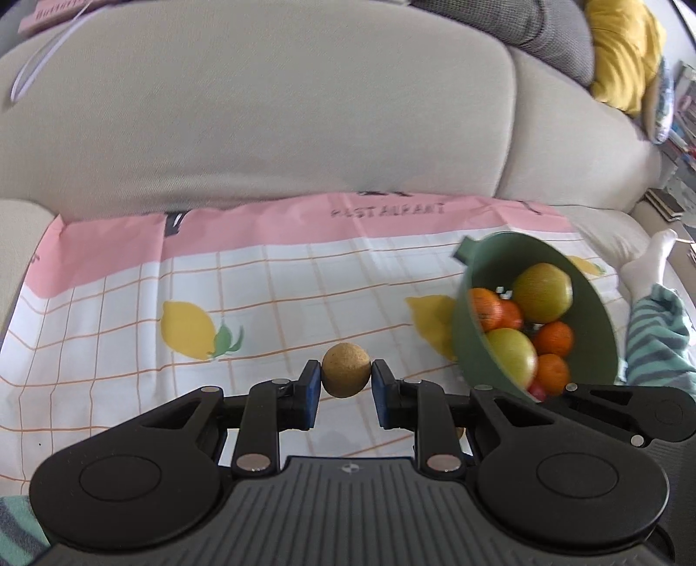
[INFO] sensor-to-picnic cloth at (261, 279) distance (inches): 12.0
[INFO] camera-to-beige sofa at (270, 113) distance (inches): 13.7
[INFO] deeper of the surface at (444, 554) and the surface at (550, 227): surface at (550, 227)
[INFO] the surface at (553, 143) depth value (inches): 20.3
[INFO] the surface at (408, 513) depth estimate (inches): 1.9
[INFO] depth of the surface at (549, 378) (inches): 10.4
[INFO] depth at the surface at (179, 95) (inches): 11.6
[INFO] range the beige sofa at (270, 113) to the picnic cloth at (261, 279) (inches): 8.3
